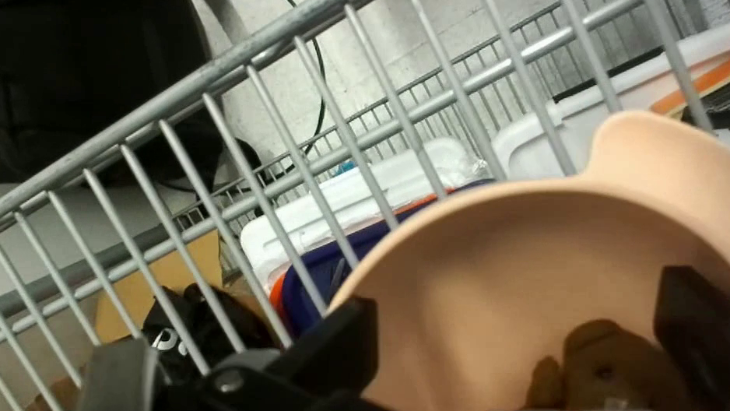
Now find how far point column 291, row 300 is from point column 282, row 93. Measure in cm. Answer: 43.2
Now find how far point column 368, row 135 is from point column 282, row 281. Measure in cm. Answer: 48.2
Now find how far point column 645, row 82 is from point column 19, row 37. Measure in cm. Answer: 63.6
